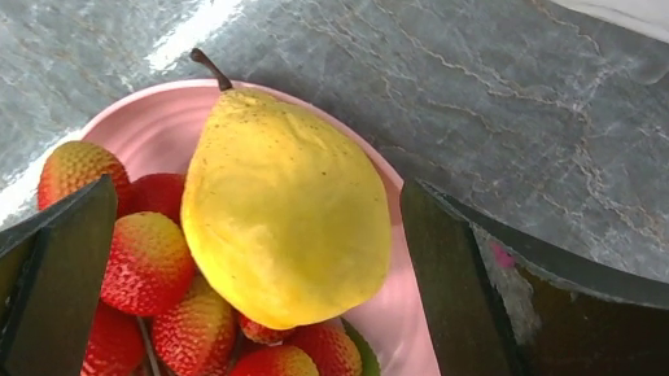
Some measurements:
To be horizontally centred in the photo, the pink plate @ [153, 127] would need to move right.
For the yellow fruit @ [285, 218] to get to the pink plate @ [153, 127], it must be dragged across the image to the left.
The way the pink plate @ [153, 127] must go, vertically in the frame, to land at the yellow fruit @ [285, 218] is down.
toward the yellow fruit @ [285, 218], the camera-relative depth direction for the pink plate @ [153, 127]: closer
